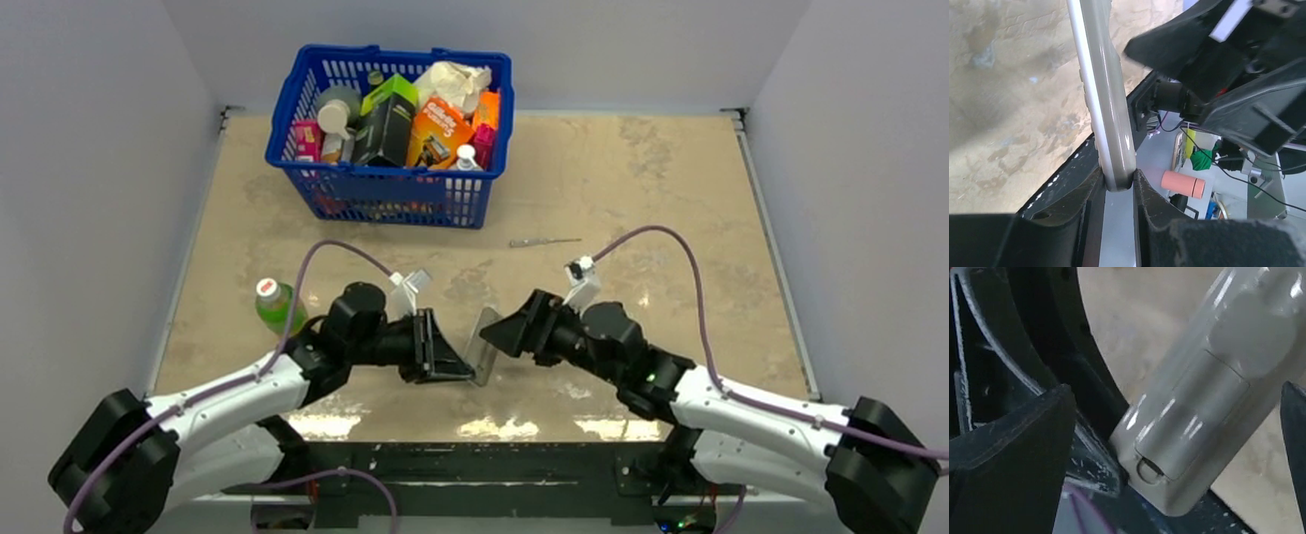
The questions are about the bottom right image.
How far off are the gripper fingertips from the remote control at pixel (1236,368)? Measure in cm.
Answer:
About 2.7 centimeters
